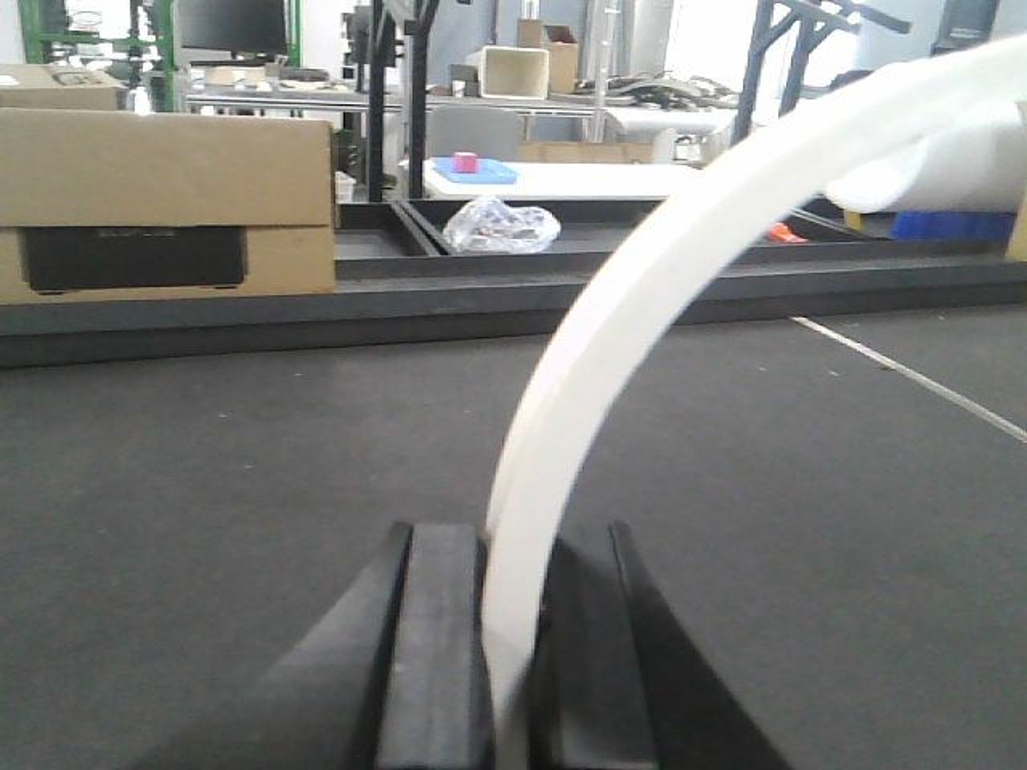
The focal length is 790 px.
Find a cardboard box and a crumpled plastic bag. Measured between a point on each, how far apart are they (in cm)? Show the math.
Cardboard box: pixel (161, 201), depth ≈ 91.2 cm
Crumpled plastic bag: pixel (501, 226), depth ≈ 177.6 cm
Difference across the image ≈ 41.0 cm
Depth difference = 177.6 - 91.2 = 86.4 cm
Straight-line distance = √(difference across the image² + depth difference²) = √(41.0² + 86.4²) = 95.6 cm
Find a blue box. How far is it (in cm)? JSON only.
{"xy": [931, 225], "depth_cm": 169.9}
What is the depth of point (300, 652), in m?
0.086
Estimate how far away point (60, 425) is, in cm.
79.7
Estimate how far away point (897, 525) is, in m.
0.734
